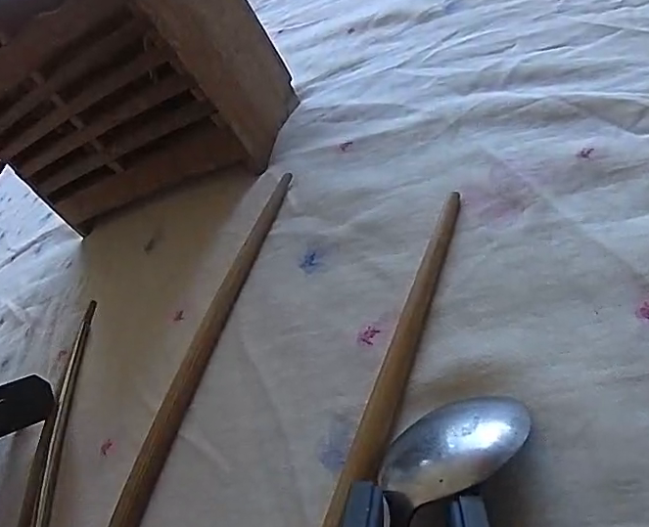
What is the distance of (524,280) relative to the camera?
152mm

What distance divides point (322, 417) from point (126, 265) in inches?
6.24

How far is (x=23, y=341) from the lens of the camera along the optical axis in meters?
0.291

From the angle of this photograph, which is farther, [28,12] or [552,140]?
[28,12]

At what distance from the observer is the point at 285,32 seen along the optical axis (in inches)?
15.18

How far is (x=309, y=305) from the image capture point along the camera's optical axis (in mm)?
189

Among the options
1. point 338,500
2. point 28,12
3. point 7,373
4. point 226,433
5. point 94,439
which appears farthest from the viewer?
point 7,373

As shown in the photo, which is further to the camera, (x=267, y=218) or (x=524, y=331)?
(x=267, y=218)

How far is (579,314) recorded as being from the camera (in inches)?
5.38

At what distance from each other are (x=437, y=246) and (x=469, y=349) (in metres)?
0.040

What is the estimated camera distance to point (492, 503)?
11.7 cm

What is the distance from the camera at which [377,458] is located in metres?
0.140

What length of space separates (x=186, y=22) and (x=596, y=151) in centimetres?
16.8

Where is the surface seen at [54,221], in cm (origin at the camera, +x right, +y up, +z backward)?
(-18.6, 3.3, -38.5)

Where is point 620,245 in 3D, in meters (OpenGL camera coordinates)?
(0.076, 0.006, -0.143)

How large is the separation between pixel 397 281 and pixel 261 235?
7.0 centimetres

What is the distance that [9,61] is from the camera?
0.246m

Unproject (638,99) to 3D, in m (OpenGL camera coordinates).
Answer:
(0.101, 0.058, -0.175)

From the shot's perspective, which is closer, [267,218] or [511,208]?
[511,208]

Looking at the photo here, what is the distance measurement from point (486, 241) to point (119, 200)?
0.697 ft

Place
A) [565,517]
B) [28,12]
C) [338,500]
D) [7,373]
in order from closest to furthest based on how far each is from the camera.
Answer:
[565,517], [338,500], [28,12], [7,373]

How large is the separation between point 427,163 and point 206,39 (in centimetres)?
11.3

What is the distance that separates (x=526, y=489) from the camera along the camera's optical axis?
0.115 meters
